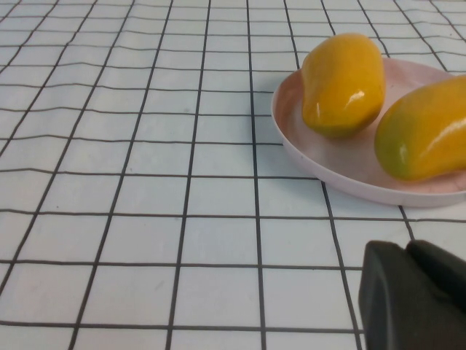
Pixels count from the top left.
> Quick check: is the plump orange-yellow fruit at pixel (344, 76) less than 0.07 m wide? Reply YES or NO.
YES
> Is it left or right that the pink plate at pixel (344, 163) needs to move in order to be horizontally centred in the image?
Left
